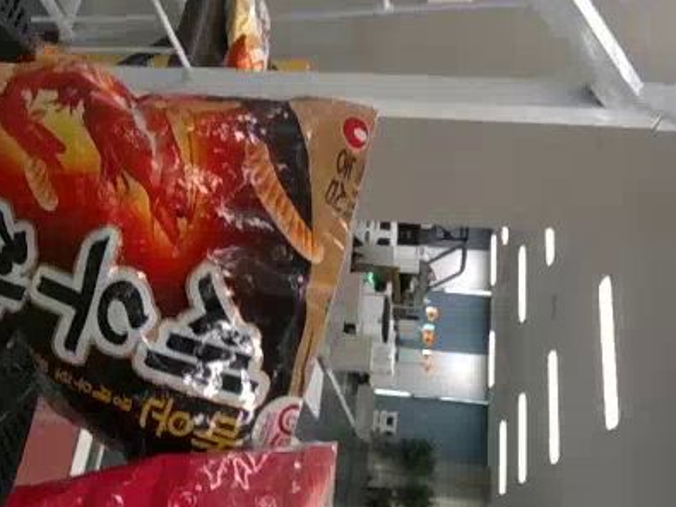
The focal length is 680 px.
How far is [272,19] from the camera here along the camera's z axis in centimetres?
179.1

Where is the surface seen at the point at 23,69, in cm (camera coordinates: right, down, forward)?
(-11.9, -7.0, 24.5)

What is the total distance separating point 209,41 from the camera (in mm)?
1162

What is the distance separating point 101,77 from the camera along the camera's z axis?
248 millimetres

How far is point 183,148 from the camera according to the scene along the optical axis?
238mm

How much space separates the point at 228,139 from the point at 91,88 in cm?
5.3

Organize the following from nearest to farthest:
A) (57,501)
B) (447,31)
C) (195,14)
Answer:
1. (57,501)
2. (195,14)
3. (447,31)

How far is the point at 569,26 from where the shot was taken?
0.258 m

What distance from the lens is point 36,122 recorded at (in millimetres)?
228

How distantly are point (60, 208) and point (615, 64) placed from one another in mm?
223

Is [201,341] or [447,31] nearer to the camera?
[201,341]

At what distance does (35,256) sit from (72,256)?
0.045 ft

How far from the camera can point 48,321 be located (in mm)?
223

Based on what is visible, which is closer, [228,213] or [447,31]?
[228,213]

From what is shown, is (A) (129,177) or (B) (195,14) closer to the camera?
(A) (129,177)

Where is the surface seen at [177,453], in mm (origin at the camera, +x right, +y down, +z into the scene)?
(-54, 67, 228)

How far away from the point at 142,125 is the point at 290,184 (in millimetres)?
58

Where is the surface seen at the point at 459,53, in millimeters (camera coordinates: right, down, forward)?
(316, -524, 1756)

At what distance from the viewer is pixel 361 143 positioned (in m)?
0.271

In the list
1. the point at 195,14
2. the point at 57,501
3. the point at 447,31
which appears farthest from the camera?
the point at 447,31

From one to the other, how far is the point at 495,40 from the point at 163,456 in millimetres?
1699

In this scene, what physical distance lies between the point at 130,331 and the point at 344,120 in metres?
0.117

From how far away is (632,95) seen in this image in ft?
0.960
